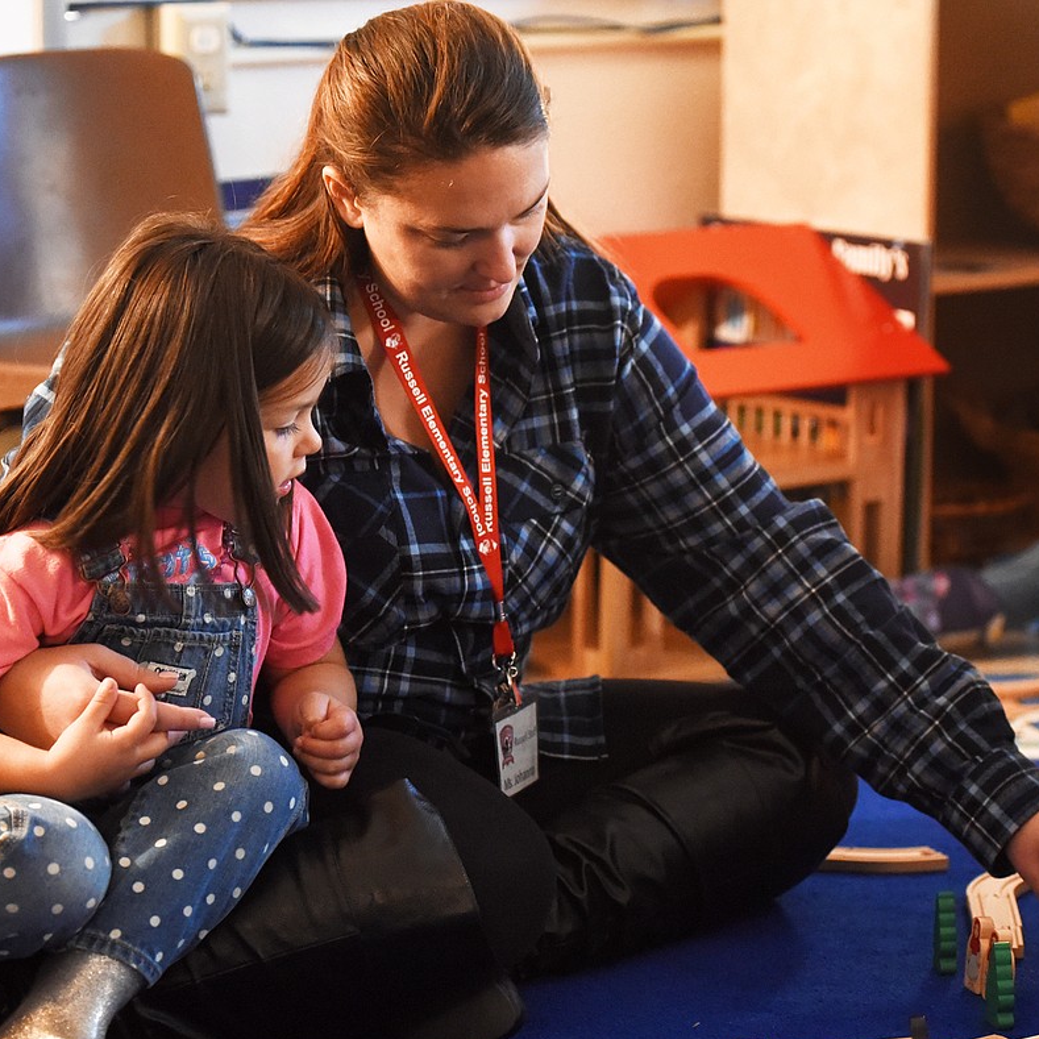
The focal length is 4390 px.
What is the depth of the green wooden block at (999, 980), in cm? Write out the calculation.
Opposite edges: (999, 941), (999, 1030)
Physical span: about 7.0 cm
Span in pixels = 1030 - 941 = 89 px
Distance from the camera = focal length * physical span / span in pixels = 4390 * 7.0 / 89 = 345.3 cm
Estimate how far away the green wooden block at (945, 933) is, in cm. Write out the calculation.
Opposite edges: (946, 891), (945, 975)
Physical span: about 6.9 cm
Span in pixels = sqrt((946 - 945)^2 + (975 - 891)^2) = 84 px
Distance from the camera = focal length * physical span / span in pixels = 4390 * 6.9 / 84 = 360.6 cm
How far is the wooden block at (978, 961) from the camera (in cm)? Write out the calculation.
Opposite edges: (986, 917), (970, 991)
Physical span: about 6.1 cm
Span in pixels = sqrt((986 - 970)^2 + (991 - 917)^2) = 76 px
Distance from the camera = focal length * physical span / span in pixels = 4390 * 6.1 / 76 = 352.4 cm
